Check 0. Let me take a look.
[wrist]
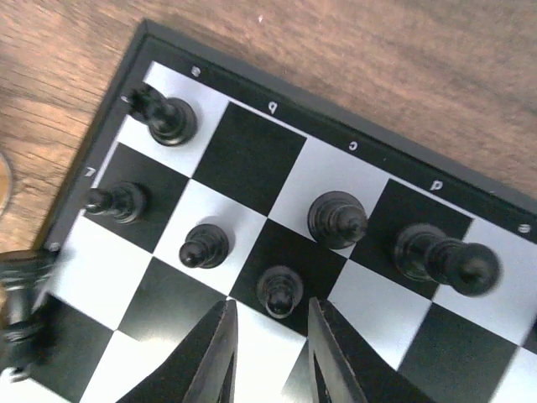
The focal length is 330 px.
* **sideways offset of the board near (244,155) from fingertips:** 0.4 in to the left
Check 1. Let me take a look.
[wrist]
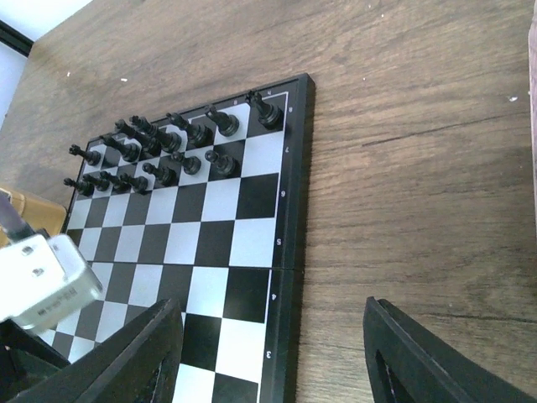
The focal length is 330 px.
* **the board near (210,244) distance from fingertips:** 5.7 in
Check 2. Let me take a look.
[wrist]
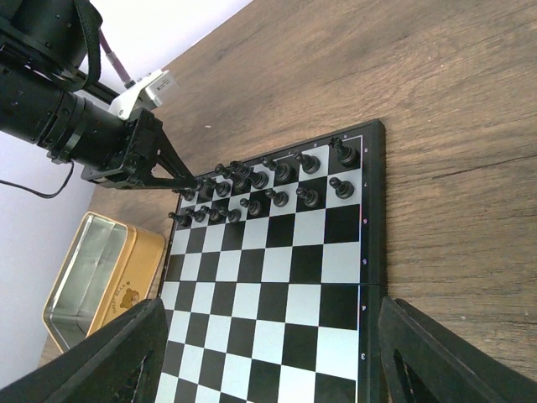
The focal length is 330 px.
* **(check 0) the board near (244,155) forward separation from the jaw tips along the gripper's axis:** 1.7 in
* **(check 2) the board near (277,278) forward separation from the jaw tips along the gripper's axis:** 6.4 in
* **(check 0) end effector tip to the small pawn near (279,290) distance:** 0.3 in
